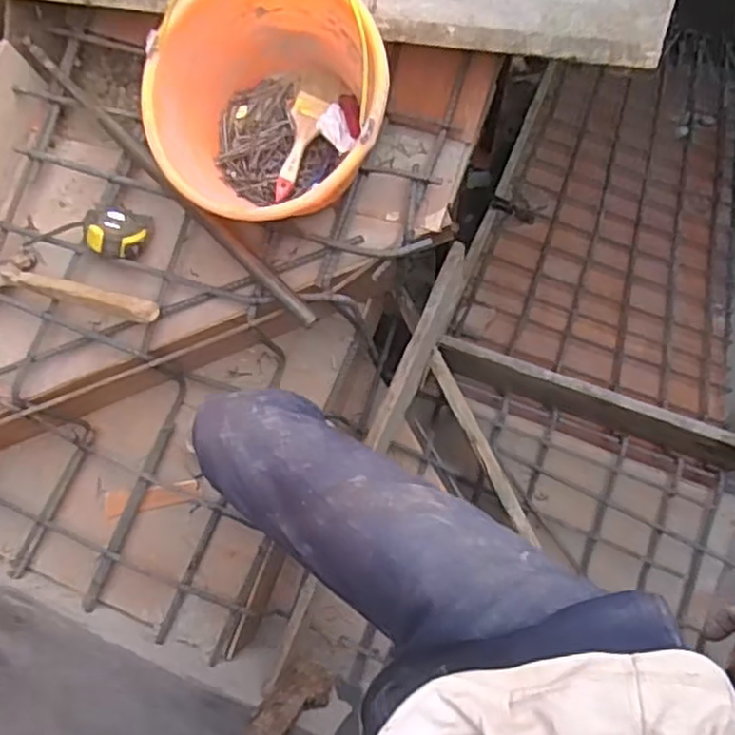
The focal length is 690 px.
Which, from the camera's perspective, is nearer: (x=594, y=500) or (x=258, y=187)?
(x=258, y=187)

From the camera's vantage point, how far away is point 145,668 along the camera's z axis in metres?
0.97

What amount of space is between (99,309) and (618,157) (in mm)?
2012

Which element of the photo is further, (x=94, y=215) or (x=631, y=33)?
(x=94, y=215)

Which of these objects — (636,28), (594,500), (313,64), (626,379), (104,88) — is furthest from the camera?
(626,379)

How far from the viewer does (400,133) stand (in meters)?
1.08

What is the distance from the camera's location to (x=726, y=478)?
4.780 feet

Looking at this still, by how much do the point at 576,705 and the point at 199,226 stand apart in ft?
2.84

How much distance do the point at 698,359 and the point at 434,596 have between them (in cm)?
162.6

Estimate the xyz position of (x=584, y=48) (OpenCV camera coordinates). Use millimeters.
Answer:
(266, -391, 892)

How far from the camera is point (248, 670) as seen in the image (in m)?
1.14

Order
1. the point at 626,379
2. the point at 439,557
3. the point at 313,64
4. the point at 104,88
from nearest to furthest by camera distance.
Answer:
1. the point at 439,557
2. the point at 313,64
3. the point at 104,88
4. the point at 626,379

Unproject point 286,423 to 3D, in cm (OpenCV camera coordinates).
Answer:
(-7.2, 5.0, 60.9)

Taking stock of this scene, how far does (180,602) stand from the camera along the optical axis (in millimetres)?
1154

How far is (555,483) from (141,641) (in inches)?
34.90

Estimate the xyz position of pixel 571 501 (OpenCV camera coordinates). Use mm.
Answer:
(433, 286, 1477)

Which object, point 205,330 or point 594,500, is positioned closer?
point 205,330

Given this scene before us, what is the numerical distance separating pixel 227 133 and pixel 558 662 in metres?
0.84

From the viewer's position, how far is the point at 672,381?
1.81m

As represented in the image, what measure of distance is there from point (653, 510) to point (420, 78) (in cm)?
97.5

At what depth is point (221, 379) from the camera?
1.19 meters

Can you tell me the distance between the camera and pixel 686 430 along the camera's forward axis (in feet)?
4.75

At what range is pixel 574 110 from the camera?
257.9cm
